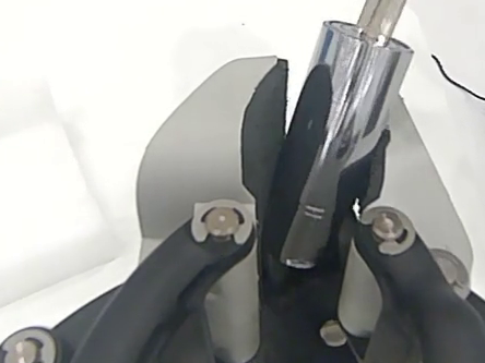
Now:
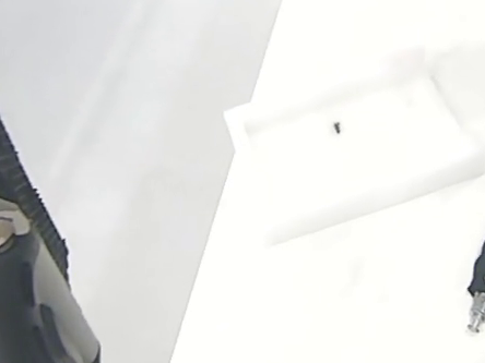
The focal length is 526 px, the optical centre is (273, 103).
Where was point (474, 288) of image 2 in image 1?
out of view
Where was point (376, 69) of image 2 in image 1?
out of view
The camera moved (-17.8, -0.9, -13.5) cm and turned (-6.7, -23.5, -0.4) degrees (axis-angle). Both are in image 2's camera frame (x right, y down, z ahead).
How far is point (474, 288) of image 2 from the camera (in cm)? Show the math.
Match in image 1: out of view, so can't triangulate
Depth by eye ≈ 48.3 cm
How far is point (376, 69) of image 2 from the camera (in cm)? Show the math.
Match in image 1: out of view, so can't triangulate
Depth by eye ≈ 62.5 cm
